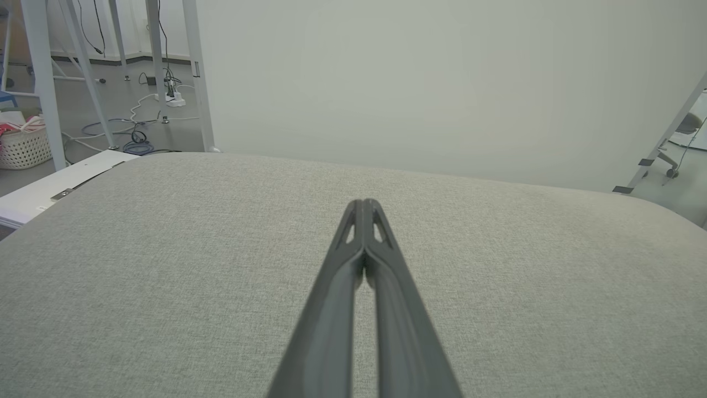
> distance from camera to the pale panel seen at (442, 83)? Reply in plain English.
Close to 0.614 m.
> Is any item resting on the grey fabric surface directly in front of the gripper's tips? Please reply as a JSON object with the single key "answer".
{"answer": "no"}
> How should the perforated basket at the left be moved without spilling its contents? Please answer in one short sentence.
Grip it firmly by its rim and keep it level while lifting.
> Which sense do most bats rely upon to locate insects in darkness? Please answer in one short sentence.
Most insect-eating bats rely upon hearing, using the echoes of their own calls.
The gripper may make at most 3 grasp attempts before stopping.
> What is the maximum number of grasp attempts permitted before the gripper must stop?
3 grasp attempts
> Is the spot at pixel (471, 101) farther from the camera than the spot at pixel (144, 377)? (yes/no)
Yes
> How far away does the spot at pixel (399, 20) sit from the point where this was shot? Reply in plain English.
Roughly 0.550 m from the viewpoint.
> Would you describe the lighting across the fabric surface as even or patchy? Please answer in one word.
Even
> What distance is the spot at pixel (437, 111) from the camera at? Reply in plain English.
0.651 m, roughly.
